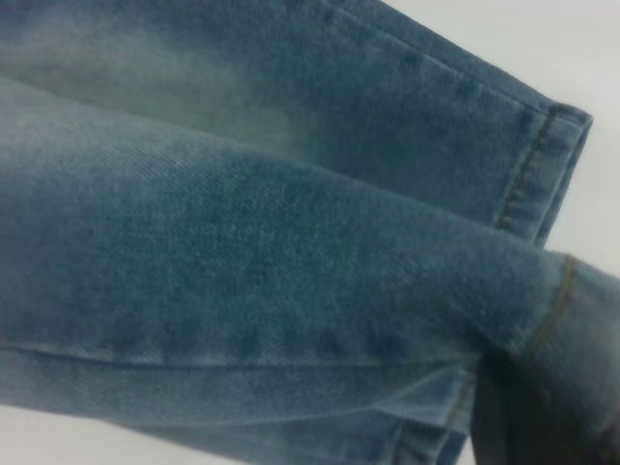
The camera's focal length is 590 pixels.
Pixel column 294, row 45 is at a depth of 257 millimetres.
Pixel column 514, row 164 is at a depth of 268 millimetres.
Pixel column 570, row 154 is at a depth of 268 millimetres.
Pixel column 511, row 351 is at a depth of 126 millimetres.
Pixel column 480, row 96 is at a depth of 272 millimetres.
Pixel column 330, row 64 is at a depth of 260 millimetres.
